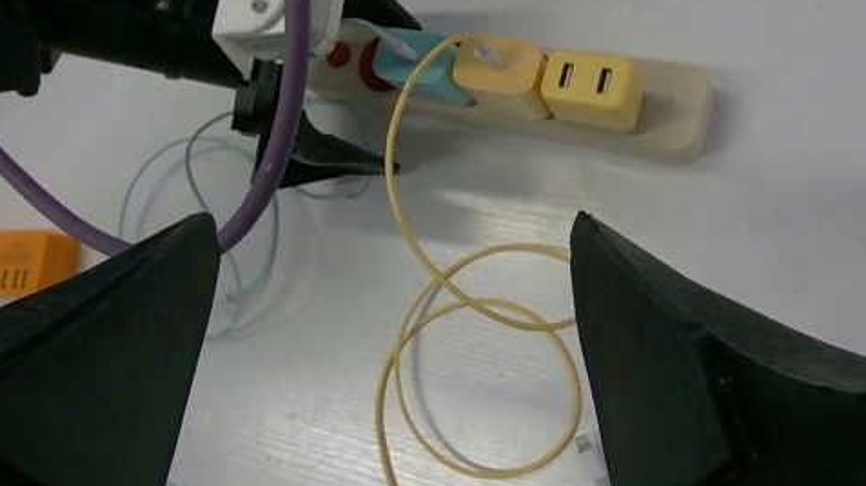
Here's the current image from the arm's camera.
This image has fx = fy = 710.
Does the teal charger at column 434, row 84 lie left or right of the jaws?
right
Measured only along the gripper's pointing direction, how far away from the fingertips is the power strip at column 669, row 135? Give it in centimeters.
15.1
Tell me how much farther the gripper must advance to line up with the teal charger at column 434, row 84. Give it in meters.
0.174
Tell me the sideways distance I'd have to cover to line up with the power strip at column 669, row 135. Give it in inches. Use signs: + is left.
-5.1
